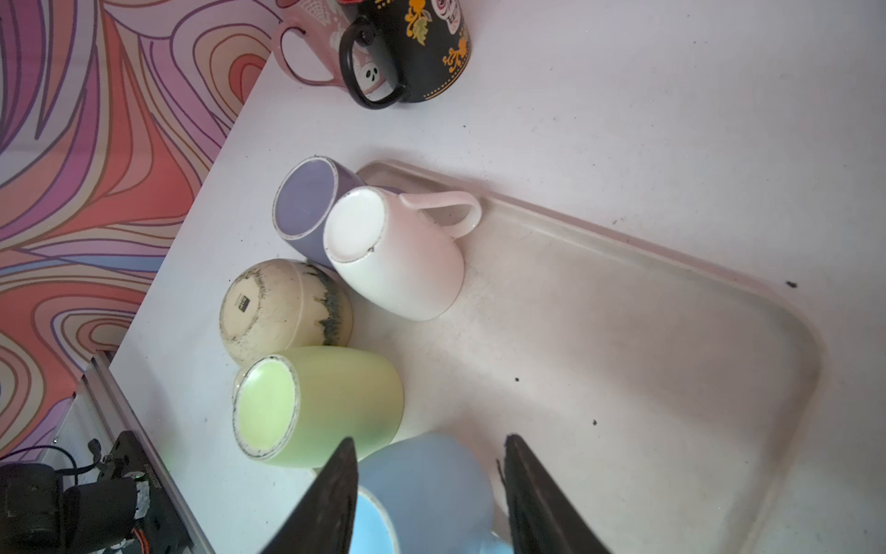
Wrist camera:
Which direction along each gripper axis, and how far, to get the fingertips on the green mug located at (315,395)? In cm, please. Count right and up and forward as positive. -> -6.5, -6.0, 7.9
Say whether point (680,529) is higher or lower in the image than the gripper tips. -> lower
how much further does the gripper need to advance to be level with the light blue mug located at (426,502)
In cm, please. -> 3.3
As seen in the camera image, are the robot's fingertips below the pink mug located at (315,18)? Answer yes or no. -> yes
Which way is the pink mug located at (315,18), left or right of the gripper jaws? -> left
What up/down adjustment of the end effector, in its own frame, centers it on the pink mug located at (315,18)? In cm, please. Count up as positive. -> 16.6
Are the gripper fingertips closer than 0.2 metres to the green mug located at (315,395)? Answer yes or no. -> yes
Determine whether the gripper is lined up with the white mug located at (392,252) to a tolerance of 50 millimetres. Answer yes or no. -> yes
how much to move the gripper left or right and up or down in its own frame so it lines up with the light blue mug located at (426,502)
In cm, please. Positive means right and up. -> 0.2, -8.4
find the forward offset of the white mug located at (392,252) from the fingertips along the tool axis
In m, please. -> 0.119
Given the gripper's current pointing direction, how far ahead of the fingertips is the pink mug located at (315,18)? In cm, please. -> 33.7
